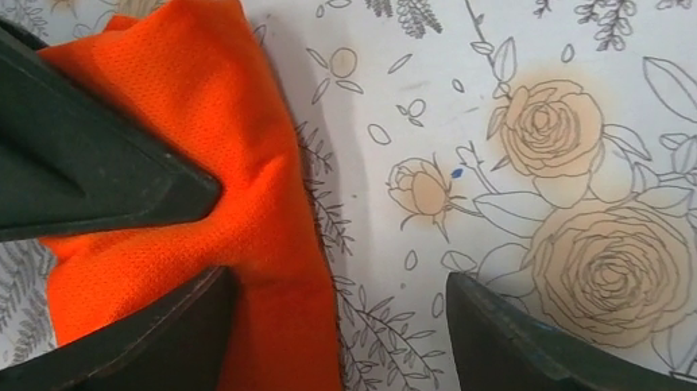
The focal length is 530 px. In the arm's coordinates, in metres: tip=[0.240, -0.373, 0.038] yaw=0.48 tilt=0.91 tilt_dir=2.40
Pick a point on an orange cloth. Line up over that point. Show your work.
Orange cloth: pixel (185, 68)
Spot straight below the gripper: (362, 272)
Offset right in the picture ≈ -0.032 m
Offset up in the picture ≈ 0.057 m
Picture right, in the arm's axes = (cos(yaw), sin(yaw)) = (cos(0.48), sin(0.48)) = (0.887, 0.462)
Picture up, in the arm's axes = (-sin(yaw), cos(yaw)) = (-0.462, 0.887)
Move = offset right × picture right + offset up × picture up = -0.032 × (0.887, 0.462) + 0.057 × (-0.462, 0.887) = (-0.055, 0.036) m
Goal = tip + move = (0.240, -0.373) + (-0.055, 0.036) = (0.185, -0.337) m
Length of the move = √((-0.055)² + 0.036²) = 0.066 m
Already lined up (within 0.02 m)? 0.066 ≥ 0.02, so no
